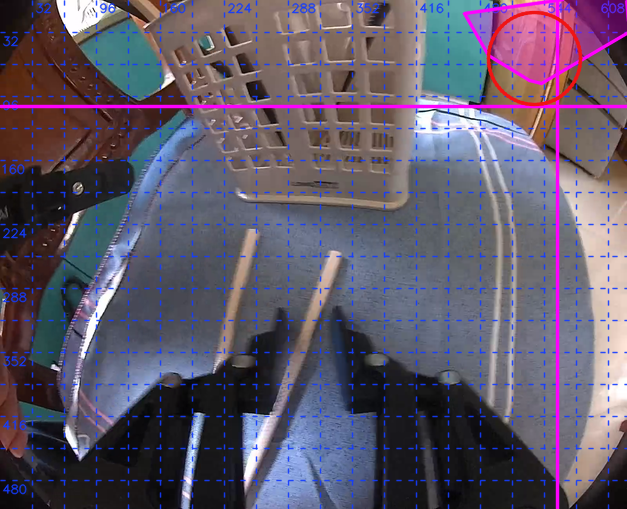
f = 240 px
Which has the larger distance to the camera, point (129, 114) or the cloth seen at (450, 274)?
point (129, 114)
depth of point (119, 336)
5.3 inches
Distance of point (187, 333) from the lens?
5.2 inches
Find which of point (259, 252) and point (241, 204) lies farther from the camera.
point (241, 204)
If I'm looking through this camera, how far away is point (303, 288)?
5.5 inches
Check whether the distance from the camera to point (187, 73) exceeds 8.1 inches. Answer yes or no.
no
